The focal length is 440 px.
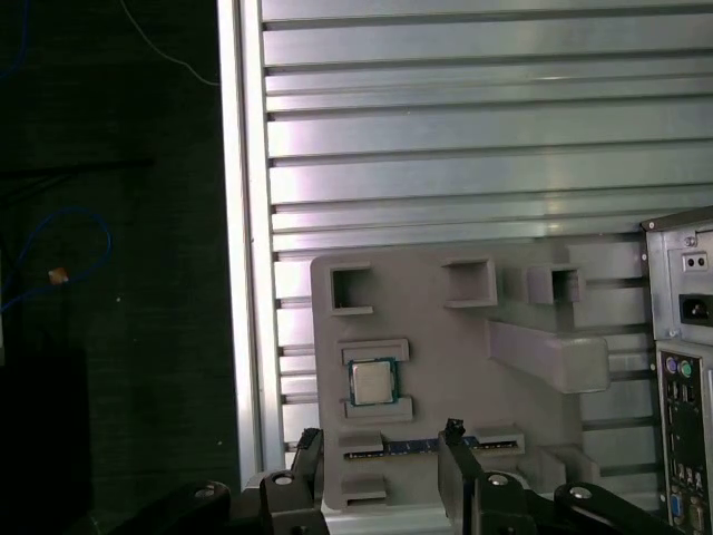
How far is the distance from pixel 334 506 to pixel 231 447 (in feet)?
3.17

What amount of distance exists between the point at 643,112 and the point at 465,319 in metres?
0.24

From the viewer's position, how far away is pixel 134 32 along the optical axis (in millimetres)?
1239

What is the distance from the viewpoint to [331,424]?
36.2 centimetres

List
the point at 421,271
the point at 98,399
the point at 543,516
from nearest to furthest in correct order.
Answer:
1. the point at 543,516
2. the point at 421,271
3. the point at 98,399

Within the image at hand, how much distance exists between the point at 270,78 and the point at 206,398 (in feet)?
3.39

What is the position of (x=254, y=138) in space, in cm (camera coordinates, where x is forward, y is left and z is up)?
(37.7, 8.6, 11.5)

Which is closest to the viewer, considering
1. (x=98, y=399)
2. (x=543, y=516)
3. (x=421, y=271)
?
(x=543, y=516)

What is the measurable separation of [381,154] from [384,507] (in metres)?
0.30

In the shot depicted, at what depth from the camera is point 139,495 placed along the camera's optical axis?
1195 mm

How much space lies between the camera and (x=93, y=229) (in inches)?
47.96

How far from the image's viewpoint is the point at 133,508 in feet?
3.91

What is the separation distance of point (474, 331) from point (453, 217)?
0.10 meters

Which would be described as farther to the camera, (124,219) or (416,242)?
(124,219)

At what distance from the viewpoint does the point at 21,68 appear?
1233 mm

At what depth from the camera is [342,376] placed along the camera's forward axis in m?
0.36

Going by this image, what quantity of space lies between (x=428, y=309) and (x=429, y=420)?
0.303ft

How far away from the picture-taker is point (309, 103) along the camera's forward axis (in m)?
0.38

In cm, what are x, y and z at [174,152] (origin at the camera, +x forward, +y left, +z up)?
(122.9, 50.5, 34.0)

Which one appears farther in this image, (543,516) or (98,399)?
(98,399)

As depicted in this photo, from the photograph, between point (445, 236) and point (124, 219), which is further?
point (124, 219)

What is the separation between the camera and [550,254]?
374 millimetres

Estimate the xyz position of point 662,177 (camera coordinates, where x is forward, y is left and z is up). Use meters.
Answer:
(0.383, -0.270, 0.084)
